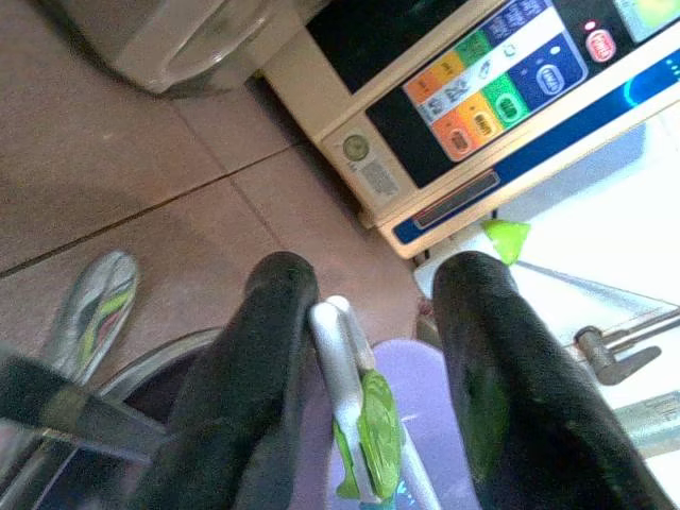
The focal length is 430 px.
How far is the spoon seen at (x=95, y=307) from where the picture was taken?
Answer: Approx. 13.9 centimetres
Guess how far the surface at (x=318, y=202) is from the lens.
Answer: Approx. 32.2 centimetres
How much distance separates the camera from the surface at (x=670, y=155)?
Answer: Approx. 42.6 centimetres
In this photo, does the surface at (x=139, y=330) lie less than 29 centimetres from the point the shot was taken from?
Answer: Yes
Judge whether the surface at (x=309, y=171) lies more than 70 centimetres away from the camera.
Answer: No
